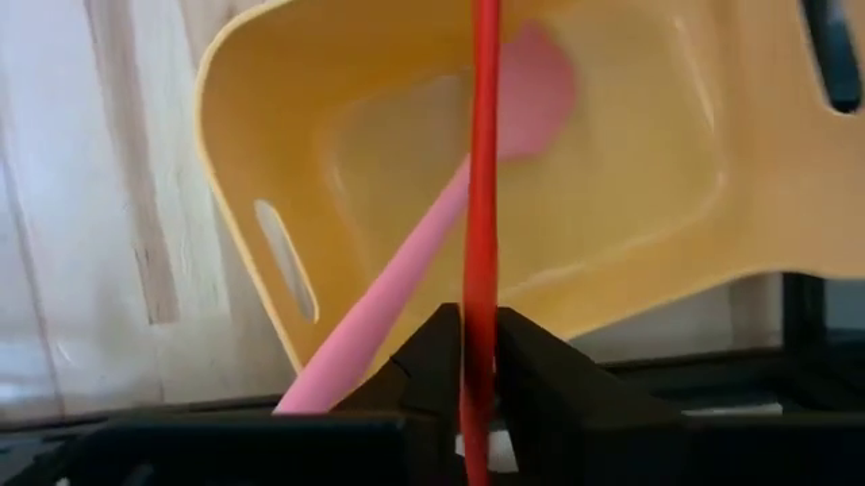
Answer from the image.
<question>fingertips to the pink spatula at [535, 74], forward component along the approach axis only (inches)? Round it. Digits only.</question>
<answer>5</answer>
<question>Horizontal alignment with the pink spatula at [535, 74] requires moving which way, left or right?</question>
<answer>right</answer>
